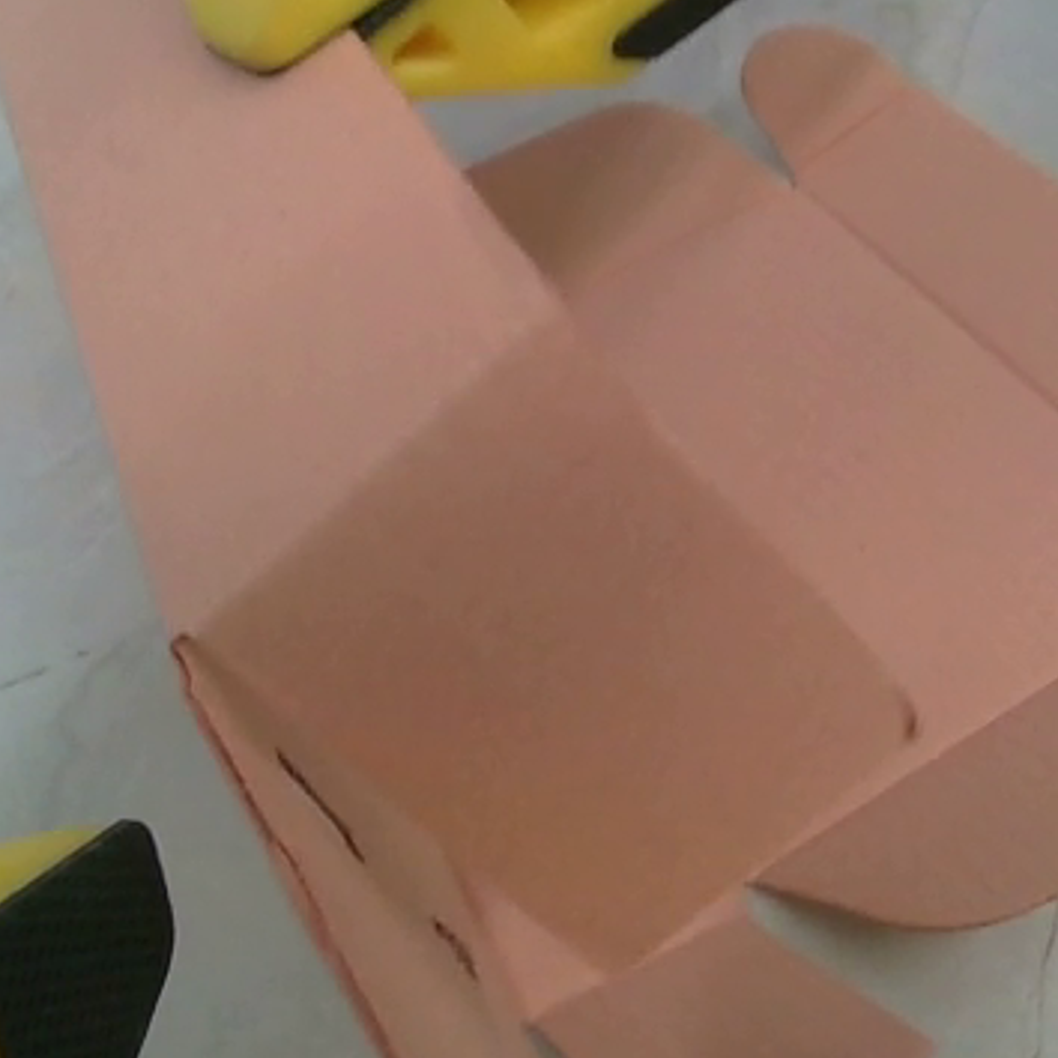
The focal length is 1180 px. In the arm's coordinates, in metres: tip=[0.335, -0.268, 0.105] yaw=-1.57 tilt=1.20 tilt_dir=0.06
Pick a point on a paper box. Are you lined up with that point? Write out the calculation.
Paper box: pixel (656, 524)
Going straight down, the gripper lands at: (692, 896)
Offset right in the picture ≈ 0.002 m
Offset up in the picture ≈ 0.014 m
Picture right, in the arm's axes = (cos(yaw), sin(yaw)) = (cos(-1.57), sin(-1.57)) = (0.001, -1.000)
Picture up, in the arm's axes = (-sin(yaw), cos(yaw)) = (1.000, 0.001)
Move = offset right × picture right + offset up × picture up = 0.002 × (0.001, -1.000) + 0.014 × (1.000, 0.001) = (0.014, -0.002) m
New position = tip + move = (0.335, -0.268) + (0.014, -0.002) = (0.349, -0.270) m
Length of the move = √(0.014² + (-0.002)²) = 0.014 m
Lined up (within 0.02 m)? 0.014 < 0.02, so yes
